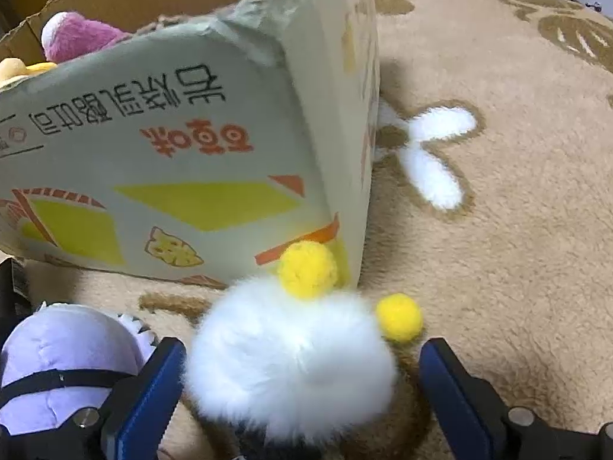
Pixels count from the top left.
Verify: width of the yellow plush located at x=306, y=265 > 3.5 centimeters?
No.
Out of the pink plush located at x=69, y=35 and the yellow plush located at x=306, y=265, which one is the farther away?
The pink plush.
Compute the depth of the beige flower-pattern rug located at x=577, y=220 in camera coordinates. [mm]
127 millimeters.
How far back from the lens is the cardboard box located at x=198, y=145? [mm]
74 millimeters.
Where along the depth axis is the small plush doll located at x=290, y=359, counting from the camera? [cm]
8.4 centimeters.
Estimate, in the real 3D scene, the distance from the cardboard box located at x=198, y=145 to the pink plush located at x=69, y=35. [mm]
128 millimeters.
